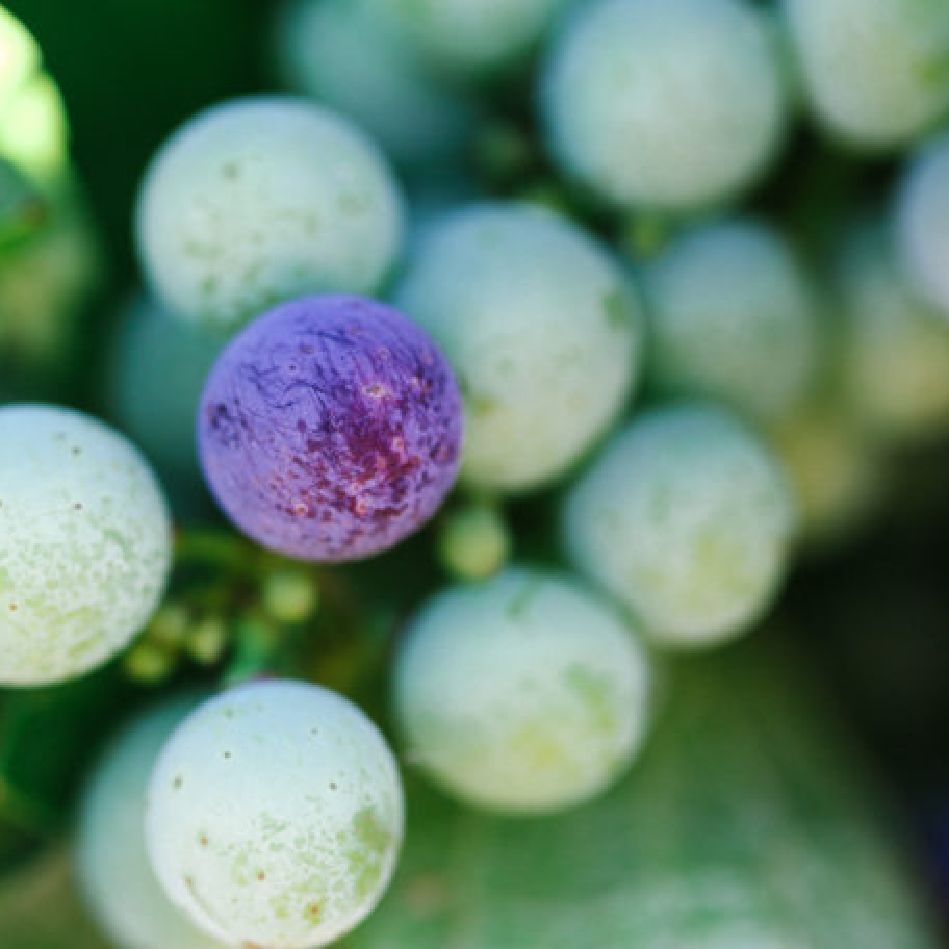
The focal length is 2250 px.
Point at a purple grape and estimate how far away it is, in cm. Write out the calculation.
Position in the image: (329, 427)
Opposite edges: (244, 531), (417, 327)
Span in pixels = √((417 - 244)² + (531 - 327)²) = 267 px
Physical span ≈ 1.3 cm
Distance from the camera = focal length × physical span / span in pixels = 2250 × 1.3 / 267 = 11.0 cm
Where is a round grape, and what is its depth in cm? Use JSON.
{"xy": [26, 546], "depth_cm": 10.6}
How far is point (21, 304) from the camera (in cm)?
13.3
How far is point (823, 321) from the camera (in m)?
0.139
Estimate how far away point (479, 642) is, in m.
0.118
